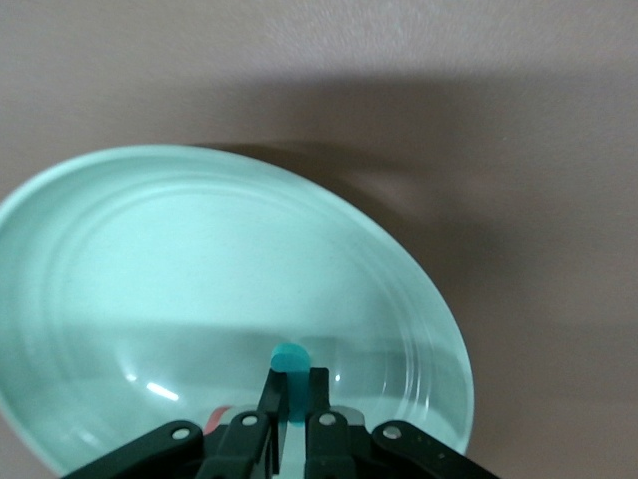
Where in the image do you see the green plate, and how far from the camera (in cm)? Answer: <198, 259>, 15.1 cm
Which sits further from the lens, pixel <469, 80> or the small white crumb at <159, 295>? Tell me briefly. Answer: I can't spot any small white crumb.
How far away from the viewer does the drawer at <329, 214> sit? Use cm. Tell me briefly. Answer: I'd need a view that shows the drawer, and this one doesn't.
